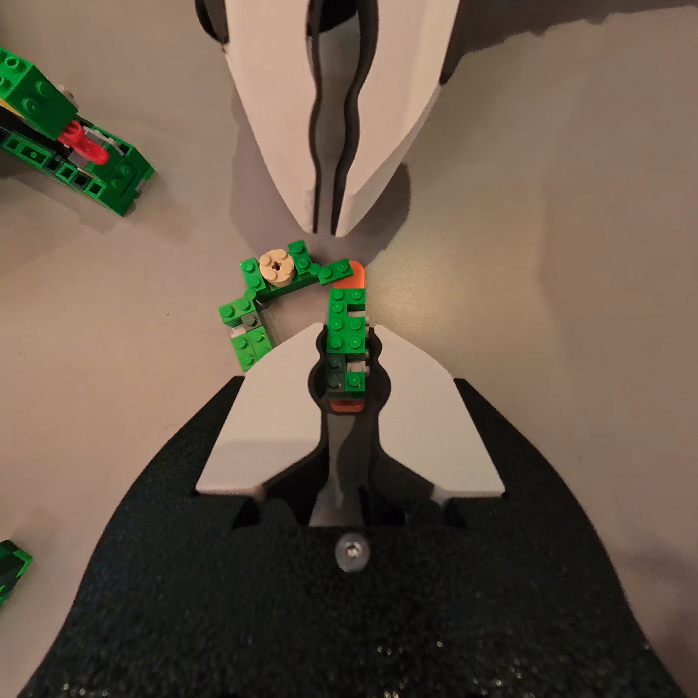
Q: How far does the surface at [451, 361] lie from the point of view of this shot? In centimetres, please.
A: Approx. 15 centimetres.
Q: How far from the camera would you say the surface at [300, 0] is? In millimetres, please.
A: Approx. 75 millimetres.
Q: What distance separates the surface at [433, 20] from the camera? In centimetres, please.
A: Approx. 8 centimetres.
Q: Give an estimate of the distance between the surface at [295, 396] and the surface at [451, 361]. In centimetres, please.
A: Approx. 9 centimetres.
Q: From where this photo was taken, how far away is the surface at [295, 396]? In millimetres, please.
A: Approx. 87 millimetres.
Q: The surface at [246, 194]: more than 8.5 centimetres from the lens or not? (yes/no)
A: Yes.
